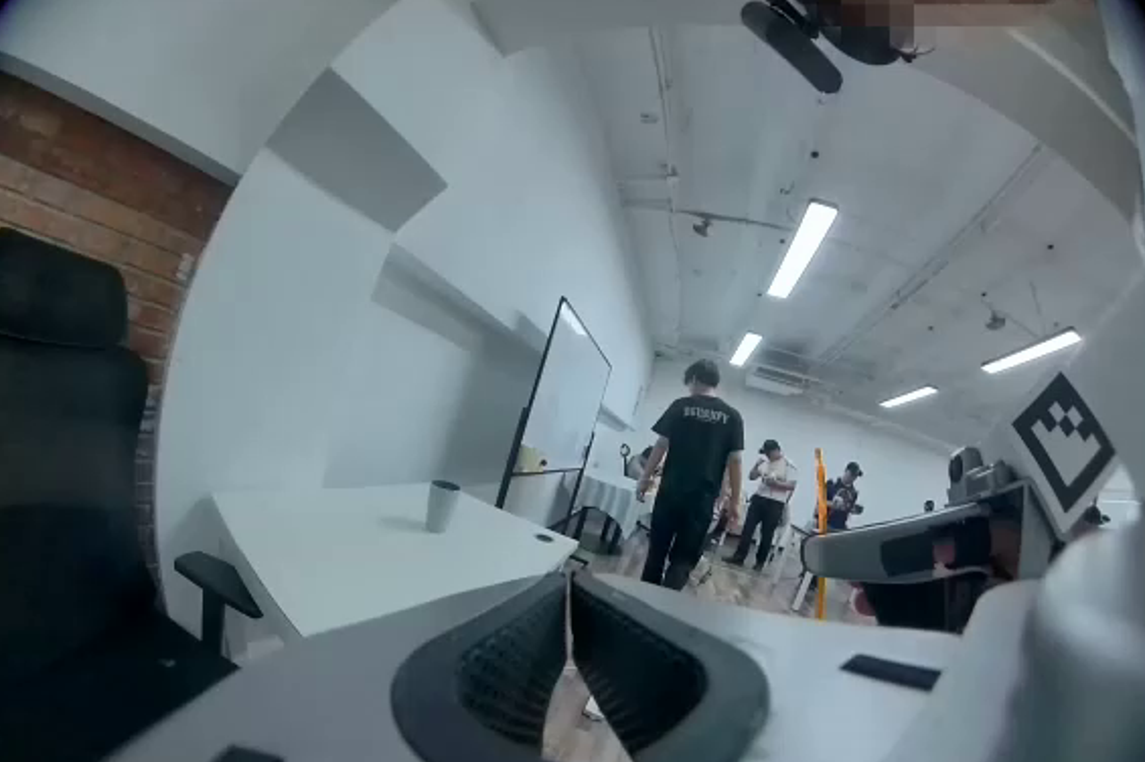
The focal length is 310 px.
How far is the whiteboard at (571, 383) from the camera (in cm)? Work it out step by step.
Physical size ≈ 86.4 cm
Endpoints: (545, 471), (587, 331)
Size in the image = sqrt((587 - 545)^2 + (471 - 331)^2) = 146 px
Distance = focal length * physical size / size in the image = 310 * 86.4 / 146 = 183.5 cm
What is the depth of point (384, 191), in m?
0.571
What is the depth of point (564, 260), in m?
1.653
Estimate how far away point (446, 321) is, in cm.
119.1
